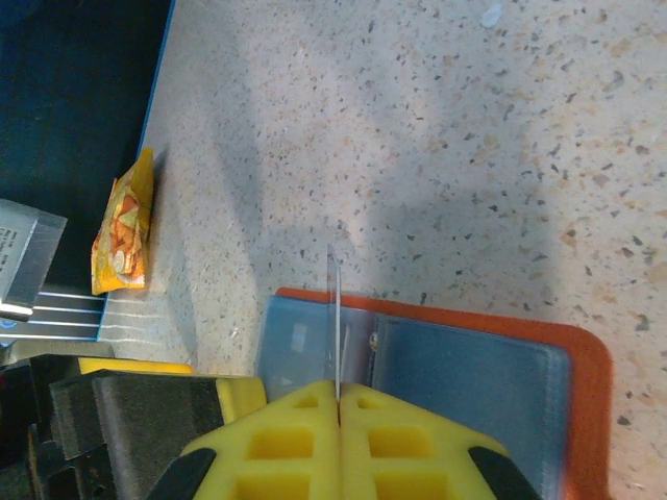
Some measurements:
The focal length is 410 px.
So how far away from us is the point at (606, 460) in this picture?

0.088 m

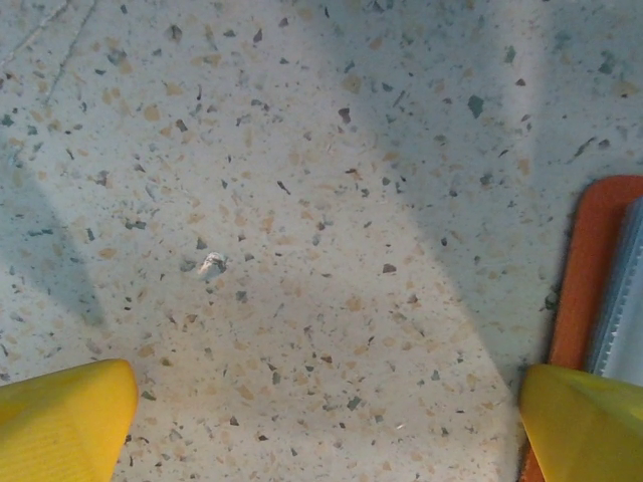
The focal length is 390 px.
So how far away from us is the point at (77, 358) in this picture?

0.100 m

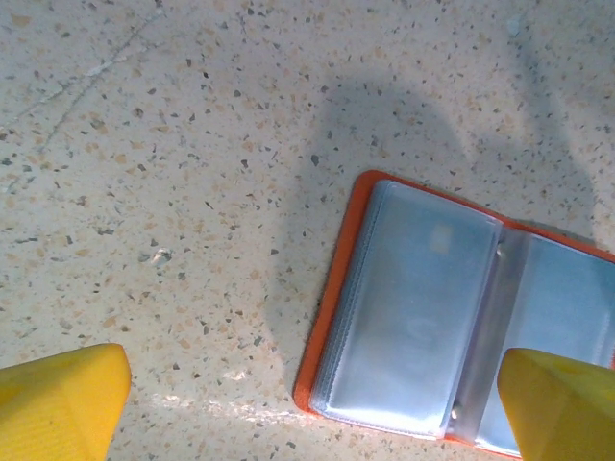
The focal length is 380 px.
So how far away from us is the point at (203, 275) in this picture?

0.140 m

